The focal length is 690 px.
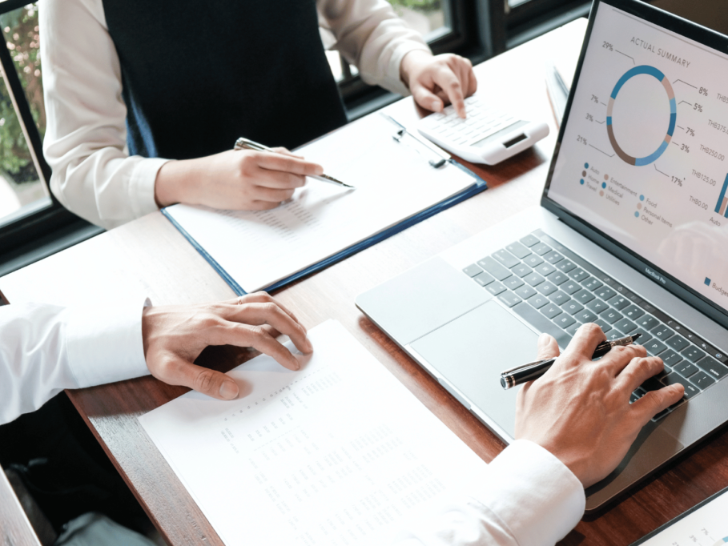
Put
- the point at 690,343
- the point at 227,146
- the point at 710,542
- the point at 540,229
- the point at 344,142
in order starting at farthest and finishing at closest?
the point at 227,146, the point at 344,142, the point at 540,229, the point at 690,343, the point at 710,542

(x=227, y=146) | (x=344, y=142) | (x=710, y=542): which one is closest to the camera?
(x=710, y=542)

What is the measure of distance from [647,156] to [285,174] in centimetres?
55

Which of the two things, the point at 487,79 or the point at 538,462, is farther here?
the point at 487,79

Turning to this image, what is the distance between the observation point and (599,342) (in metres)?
0.77

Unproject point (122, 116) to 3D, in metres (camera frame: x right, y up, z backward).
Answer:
(-0.47, 0.31, -1.36)

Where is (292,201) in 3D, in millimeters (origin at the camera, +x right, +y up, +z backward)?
(-119, 119, -1145)

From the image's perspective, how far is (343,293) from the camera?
965 millimetres

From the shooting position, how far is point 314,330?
0.91m

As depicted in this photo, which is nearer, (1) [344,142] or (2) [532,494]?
(2) [532,494]

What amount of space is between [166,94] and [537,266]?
2.88 ft

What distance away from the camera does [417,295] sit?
3.01 feet

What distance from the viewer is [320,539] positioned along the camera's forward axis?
2.20ft

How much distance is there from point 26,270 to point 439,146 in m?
0.71

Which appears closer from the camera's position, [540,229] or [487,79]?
[540,229]

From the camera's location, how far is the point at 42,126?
185cm

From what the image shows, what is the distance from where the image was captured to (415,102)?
1.35 metres

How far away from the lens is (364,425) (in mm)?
769

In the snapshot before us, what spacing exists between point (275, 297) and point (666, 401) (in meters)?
0.52

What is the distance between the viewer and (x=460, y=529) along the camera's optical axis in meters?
0.63

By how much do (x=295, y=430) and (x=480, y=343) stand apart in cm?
25

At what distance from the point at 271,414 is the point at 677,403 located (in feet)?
1.48

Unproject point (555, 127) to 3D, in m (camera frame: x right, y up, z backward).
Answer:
(0.34, 0.26, -1.22)
